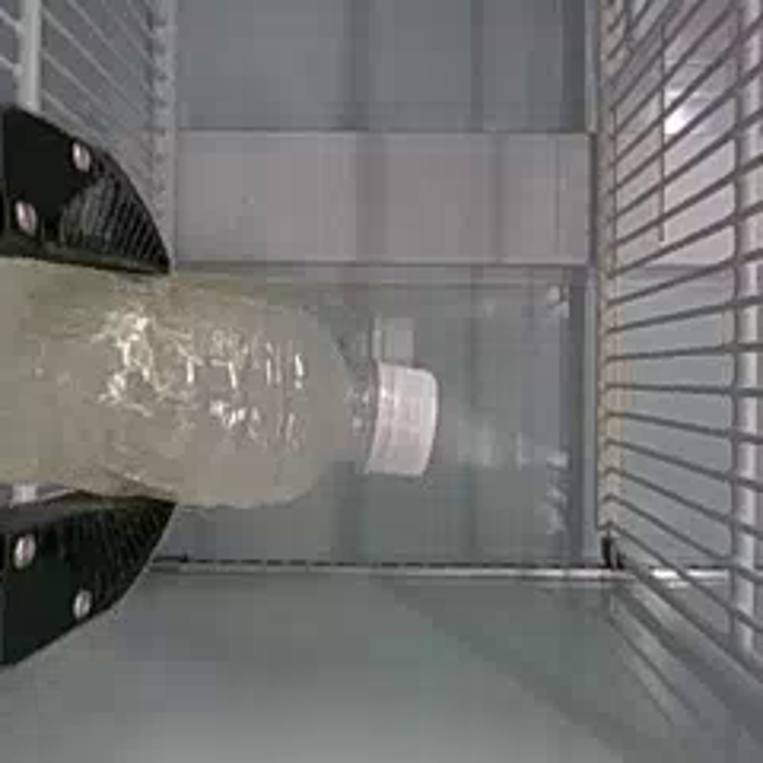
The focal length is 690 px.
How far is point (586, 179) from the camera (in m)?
0.433
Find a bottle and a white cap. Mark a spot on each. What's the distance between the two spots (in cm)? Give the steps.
Bottle: at (14, 370), depth ~ 15.7 cm
White cap: at (408, 386), depth ~ 19.0 cm
Offset in the image plane ~ 9.1 cm
Depth offset = 19.0 - 15.7 = 3.3 cm
Distance = sqrt(offset in the image plane**2 + depth offset**2) = sqrt(9.1**2 + 3.3**2) = 9.7 cm
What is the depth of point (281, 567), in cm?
41.1
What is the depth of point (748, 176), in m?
0.262
